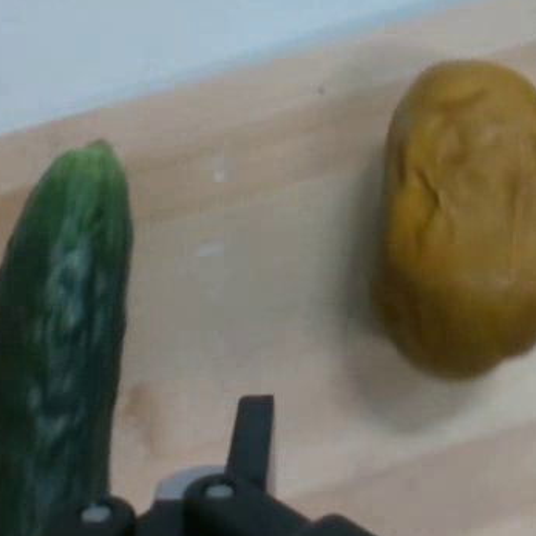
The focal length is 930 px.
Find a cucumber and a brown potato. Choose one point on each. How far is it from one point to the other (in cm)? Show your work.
Cucumber: pixel (51, 363), depth ≈ 25.2 cm
Brown potato: pixel (470, 212), depth ≈ 25.8 cm
Difference across the image ≈ 12.1 cm
Depth difference = 25.8 - 25.2 = 0.6 cm
Total distance = sqrt(difference across the image^2 + depth difference^2) = sqrt(12.1^2 + 0.6^2) = 12.1 cm
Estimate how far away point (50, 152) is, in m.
0.31
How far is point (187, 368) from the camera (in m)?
0.30
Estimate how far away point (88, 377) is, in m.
0.26
